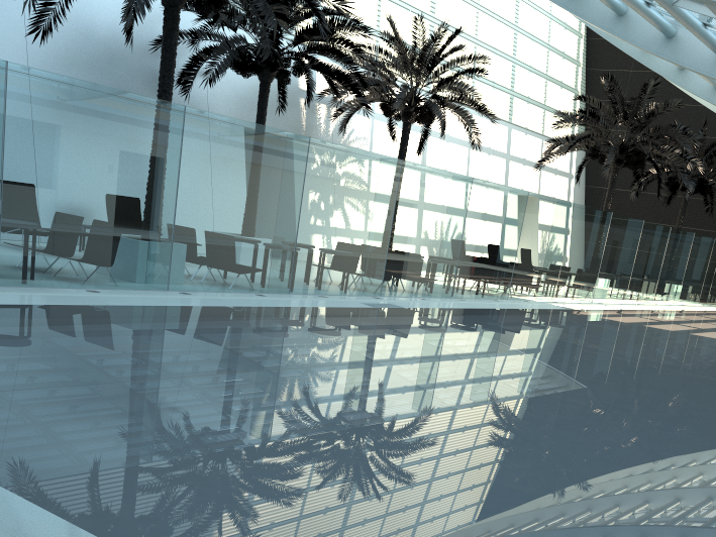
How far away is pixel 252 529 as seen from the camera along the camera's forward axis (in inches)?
168

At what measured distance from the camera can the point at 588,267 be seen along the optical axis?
1042 inches

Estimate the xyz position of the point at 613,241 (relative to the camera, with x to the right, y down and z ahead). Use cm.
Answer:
(772, -74, 2765)

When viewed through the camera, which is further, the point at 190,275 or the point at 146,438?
the point at 190,275

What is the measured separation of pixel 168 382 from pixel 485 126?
28500 mm

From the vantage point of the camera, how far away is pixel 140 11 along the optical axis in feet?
41.4

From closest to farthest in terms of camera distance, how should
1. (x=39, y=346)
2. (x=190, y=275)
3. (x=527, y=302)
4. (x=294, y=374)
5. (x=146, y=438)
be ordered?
1. (x=146, y=438)
2. (x=39, y=346)
3. (x=294, y=374)
4. (x=190, y=275)
5. (x=527, y=302)

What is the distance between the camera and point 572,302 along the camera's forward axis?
25.7 metres

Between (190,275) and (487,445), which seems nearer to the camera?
(487,445)

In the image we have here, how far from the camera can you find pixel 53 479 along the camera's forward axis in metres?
4.56

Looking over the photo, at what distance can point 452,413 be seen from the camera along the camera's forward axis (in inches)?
311

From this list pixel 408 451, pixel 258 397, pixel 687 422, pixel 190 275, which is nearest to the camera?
pixel 408 451

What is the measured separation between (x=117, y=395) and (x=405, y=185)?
1208 centimetres

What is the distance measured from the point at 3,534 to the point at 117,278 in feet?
30.2

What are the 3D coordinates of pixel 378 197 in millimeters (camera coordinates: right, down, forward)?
(377, -1304, 17463)

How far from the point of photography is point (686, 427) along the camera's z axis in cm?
899

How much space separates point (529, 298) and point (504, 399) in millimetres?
14993

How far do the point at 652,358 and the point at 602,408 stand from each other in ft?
19.5

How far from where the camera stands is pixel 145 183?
12.9m

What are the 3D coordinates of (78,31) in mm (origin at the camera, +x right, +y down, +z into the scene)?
(-5884, -4848, 19818)

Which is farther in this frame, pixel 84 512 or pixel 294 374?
pixel 294 374

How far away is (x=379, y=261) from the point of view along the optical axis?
17.8 m

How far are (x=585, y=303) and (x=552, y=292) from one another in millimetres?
1855
